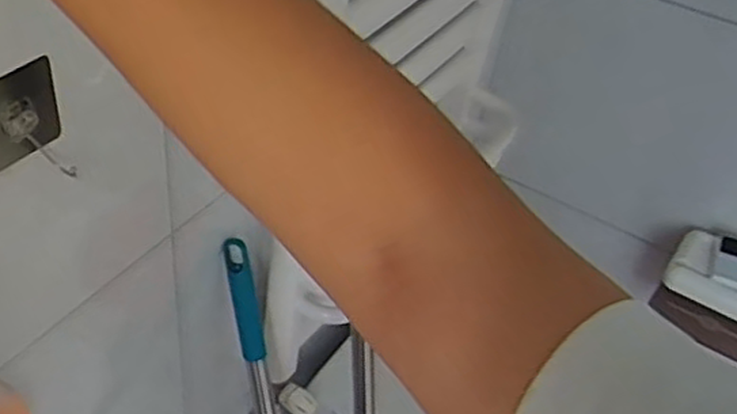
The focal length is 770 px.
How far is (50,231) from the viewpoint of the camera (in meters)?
0.540

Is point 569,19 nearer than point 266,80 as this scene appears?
No

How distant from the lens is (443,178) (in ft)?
0.958

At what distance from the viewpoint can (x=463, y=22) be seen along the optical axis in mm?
1027

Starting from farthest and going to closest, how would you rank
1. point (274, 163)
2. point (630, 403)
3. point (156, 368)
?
point (156, 368)
point (274, 163)
point (630, 403)

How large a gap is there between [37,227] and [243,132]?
30.9 cm

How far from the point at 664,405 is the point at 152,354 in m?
1.364

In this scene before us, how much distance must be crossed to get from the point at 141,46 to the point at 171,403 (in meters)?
1.342

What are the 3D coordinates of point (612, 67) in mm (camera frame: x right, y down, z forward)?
(422, -243, 1431)

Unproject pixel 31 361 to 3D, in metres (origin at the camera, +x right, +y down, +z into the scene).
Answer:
(-0.693, 0.318, 1.501)

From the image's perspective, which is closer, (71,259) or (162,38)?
(162,38)

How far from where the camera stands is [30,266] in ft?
1.755

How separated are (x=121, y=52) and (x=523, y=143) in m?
1.576

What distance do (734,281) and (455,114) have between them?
19.78 inches

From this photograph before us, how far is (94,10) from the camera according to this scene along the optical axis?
10.48 inches

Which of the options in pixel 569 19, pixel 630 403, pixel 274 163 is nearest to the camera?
pixel 630 403

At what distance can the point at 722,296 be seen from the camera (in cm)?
123.1

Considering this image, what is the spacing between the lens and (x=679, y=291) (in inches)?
50.12

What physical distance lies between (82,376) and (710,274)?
1.158 metres

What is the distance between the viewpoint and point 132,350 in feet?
4.925

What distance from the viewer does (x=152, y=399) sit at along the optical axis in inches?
59.32

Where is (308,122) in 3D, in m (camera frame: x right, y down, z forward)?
(-0.022, -0.030, 0.279)

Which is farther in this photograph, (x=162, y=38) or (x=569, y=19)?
(x=569, y=19)
